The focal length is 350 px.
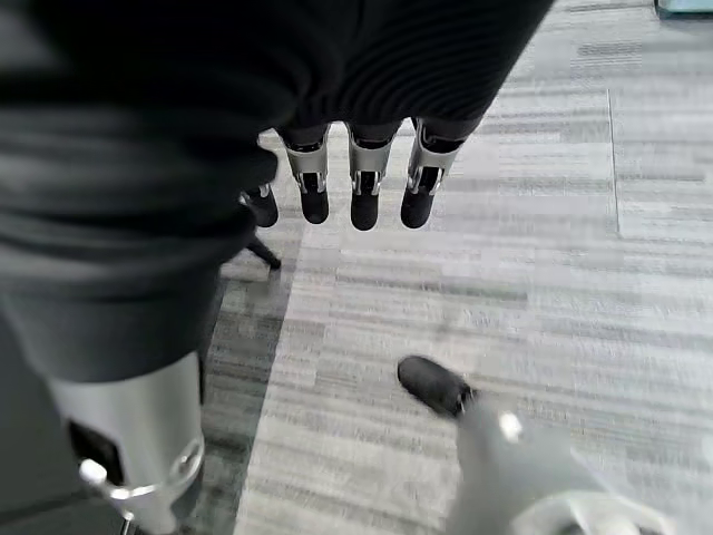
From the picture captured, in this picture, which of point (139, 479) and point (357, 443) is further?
point (357, 443)

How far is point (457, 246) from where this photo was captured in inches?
23.79

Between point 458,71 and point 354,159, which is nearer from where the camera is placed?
point 458,71

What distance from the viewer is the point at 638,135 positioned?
586mm

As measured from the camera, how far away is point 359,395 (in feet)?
1.889

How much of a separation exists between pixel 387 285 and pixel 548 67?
1.672 feet

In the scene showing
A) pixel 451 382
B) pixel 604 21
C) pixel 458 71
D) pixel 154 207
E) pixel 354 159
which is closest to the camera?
pixel 154 207

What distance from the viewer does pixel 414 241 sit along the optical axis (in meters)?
0.626

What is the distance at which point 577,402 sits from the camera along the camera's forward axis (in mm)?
503

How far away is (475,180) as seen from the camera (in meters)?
0.632

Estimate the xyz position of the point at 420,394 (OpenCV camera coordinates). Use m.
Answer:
(0.123, 0.171, 0.542)

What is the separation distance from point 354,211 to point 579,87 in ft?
2.251

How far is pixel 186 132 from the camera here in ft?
0.167

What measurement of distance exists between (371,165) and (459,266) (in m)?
0.478

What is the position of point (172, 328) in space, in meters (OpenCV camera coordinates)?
(-0.031, 0.008, 0.064)

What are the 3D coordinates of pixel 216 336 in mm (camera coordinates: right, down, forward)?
(-239, 102, 680)

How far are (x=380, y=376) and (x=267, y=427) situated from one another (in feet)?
0.699

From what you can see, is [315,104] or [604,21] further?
[604,21]

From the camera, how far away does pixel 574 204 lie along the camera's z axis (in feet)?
1.899

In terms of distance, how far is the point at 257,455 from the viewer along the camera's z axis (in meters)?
0.593

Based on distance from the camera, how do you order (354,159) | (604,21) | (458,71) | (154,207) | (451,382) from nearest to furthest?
1. (154,207)
2. (458,71)
3. (354,159)
4. (451,382)
5. (604,21)

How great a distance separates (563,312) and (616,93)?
0.409 metres

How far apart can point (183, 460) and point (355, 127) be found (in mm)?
109
